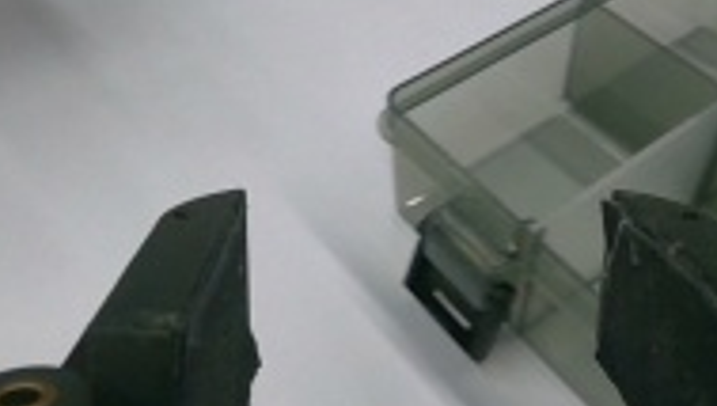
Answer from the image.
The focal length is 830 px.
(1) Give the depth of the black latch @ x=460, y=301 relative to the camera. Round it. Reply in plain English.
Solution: Approximately 19cm.
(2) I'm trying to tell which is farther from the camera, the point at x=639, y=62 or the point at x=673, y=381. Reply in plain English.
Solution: Probably the point at x=639, y=62.
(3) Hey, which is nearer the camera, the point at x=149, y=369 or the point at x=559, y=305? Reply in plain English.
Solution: The point at x=149, y=369 sits closer.
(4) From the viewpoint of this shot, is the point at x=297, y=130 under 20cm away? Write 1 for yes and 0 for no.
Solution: 0
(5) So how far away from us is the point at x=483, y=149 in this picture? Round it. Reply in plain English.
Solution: It's 23cm away.
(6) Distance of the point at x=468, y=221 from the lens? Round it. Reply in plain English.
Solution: 17cm from the camera.
